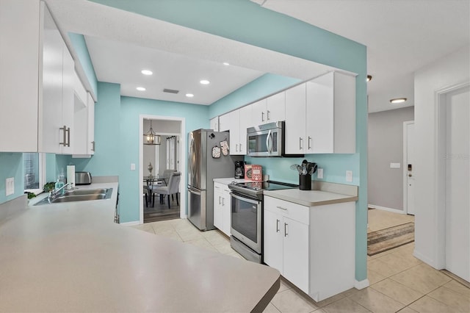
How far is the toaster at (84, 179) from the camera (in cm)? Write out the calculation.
Opposite edges: (75, 178), (91, 178)
Real span ≈ 24.4 cm
Span in the image = 91 - 75 = 16 px
Focal length ≈ 230 px
Distance = focal length · real span / span in the image = 230 · 24.4 / 16 = 350.8 cm
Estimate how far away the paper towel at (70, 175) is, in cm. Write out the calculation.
Opposite edges: (71, 165), (70, 188)
Real span ≈ 30.2 cm
Span in the image = √((71 - 70)² + (188 - 165)²) = 23 px
Distance = focal length · real span / span in the image = 230 · 30.2 / 23 = 302.0 cm
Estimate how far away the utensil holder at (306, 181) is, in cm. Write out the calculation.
Opposite edges: (307, 173), (307, 190)
Real span ≈ 19.6 cm
Span in the image = 190 - 173 = 17 px
Distance = focal length · real span / span in the image = 230 · 19.6 / 17 = 265.2 cm
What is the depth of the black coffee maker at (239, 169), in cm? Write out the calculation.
Opposite edges: (239, 160), (239, 178)
Real span ≈ 33.1 cm
Span in the image = 178 - 160 = 18 px
Distance = focal length · real span / span in the image = 230 · 33.1 / 18 = 422.9 cm
